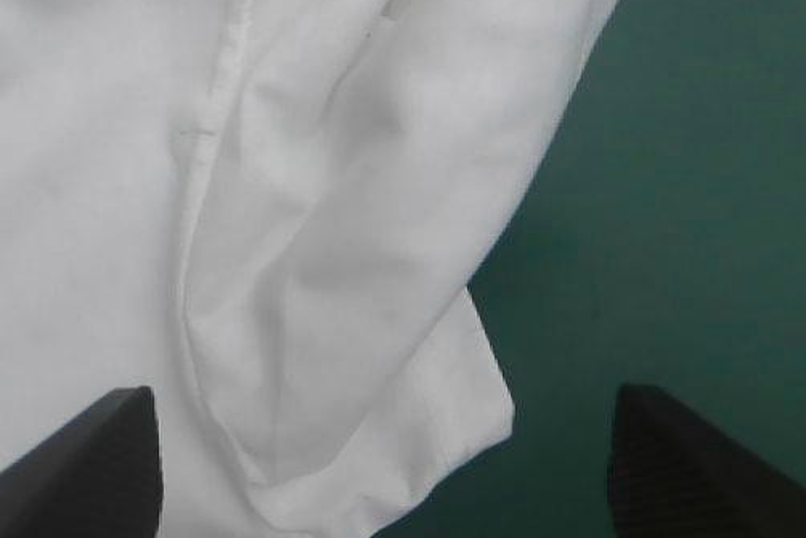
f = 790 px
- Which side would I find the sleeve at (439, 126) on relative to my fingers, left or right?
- right
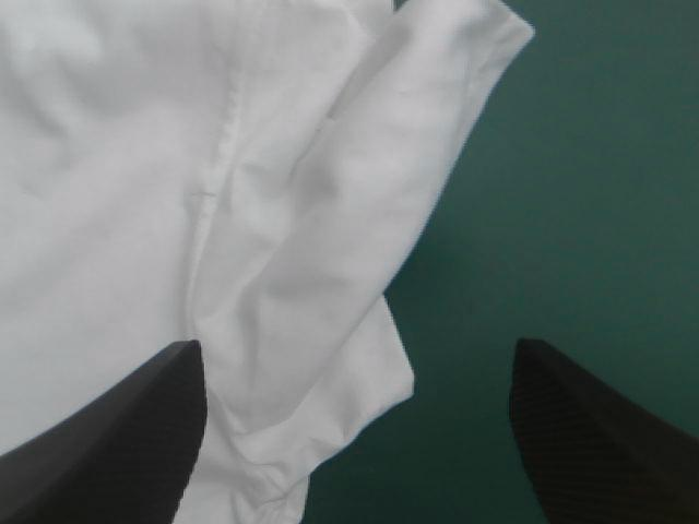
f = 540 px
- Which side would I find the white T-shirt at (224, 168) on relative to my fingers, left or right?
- left
